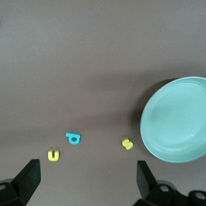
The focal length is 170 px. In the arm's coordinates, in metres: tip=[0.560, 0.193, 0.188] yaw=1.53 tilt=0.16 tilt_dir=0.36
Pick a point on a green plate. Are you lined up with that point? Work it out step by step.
Green plate: at (183, 118)
Going straight down, the gripper lands at: (89, 108)
Gap right in the image: about 0.207 m
Gap up in the image: about -0.029 m
Image right, in the arm's axes = (cos(yaw), sin(yaw)) = (cos(1.53), sin(1.53)) = (0.041, 0.999)
Image up, in the arm's axes = (-sin(yaw), cos(yaw)) = (-0.999, 0.041)
Move = gap right * image right + gap up * image up = 0.207 * (0.041, 0.999) + (-0.029) * (-0.999, 0.041) = (0.037, 0.206) m
Target = tip + move = (0.560, 0.193) + (0.037, 0.206) = (0.597, 0.399) m
Length of the move = sqrt(0.037^2 + 0.206^2) = 0.209 m
Lined up (within 0.02 m)? 0.209 >= 0.02, so no
